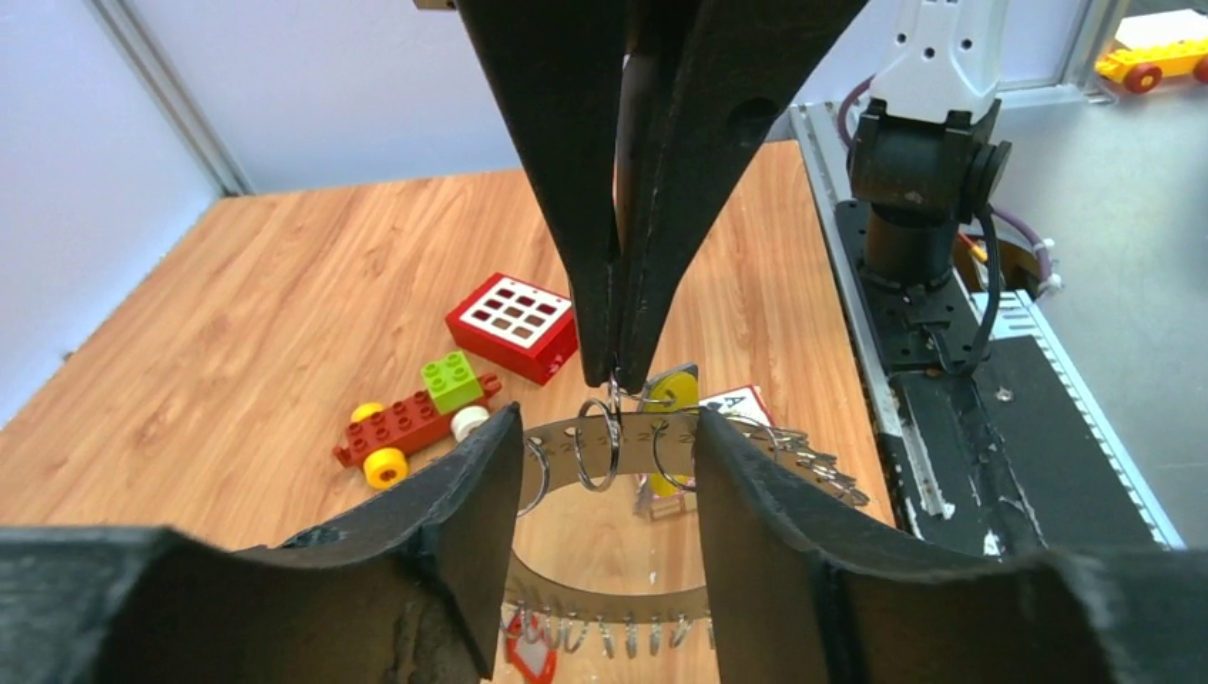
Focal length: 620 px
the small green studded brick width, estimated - 3.1 cm
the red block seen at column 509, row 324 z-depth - 46.9 cm
